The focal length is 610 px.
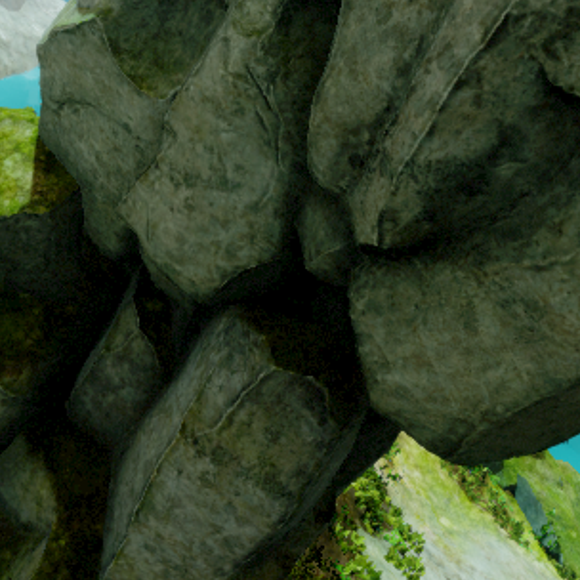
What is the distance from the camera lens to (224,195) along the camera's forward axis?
21.9 ft

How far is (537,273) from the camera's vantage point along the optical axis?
16.7ft

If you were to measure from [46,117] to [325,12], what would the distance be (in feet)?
15.9

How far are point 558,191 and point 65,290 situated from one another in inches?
294

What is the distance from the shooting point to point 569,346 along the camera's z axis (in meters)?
5.31

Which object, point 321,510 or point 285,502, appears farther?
point 321,510

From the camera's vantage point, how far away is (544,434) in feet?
20.9

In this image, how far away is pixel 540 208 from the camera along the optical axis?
496cm

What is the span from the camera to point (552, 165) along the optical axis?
4.77m

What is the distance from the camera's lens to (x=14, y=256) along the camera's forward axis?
29.1 ft

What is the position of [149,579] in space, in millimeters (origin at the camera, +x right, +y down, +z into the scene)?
(-2057, 4000, 9181)

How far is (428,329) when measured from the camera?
19.4 feet

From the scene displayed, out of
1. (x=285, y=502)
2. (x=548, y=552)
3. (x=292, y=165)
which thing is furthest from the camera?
(x=548, y=552)

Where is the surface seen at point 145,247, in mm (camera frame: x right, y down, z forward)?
(-1847, -574, 7578)

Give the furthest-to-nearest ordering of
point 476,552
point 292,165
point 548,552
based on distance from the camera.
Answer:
point 548,552
point 476,552
point 292,165

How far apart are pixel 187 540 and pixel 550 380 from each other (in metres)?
5.45

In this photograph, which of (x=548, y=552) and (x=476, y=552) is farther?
(x=548, y=552)

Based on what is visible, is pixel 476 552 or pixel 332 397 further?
pixel 476 552

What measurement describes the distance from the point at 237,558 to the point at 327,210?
16.8ft

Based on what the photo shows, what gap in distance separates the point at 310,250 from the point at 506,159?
2.38 metres

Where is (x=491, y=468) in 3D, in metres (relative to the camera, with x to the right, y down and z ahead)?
(7.00, 6.12, 24.61)

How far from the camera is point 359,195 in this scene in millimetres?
5471

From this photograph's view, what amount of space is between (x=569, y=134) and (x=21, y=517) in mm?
9563
